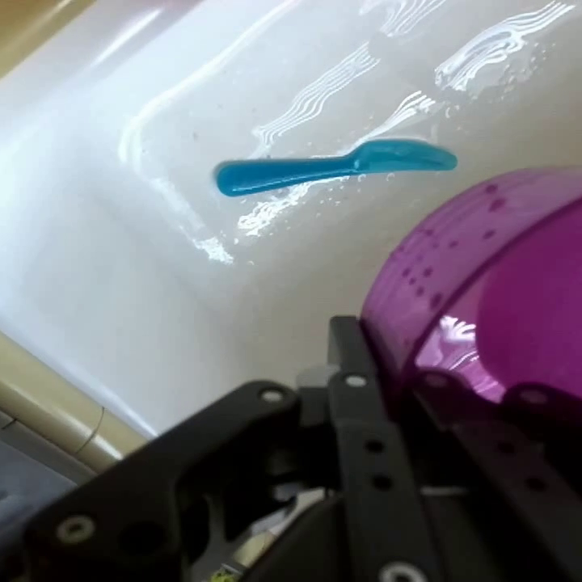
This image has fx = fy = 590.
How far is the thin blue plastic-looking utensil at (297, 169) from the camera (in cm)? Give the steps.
Real size ≈ 16.7 cm
Edges: (216, 179), (446, 151)
Apparent size = √((446 - 216)² + (179 - 151)²) = 232 px
Depth = focal length × real size / apparent size = 590 × 16.7 / 232 = 42.5 cm
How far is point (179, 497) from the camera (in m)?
0.095
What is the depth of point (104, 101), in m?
0.349
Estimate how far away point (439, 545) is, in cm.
7.9
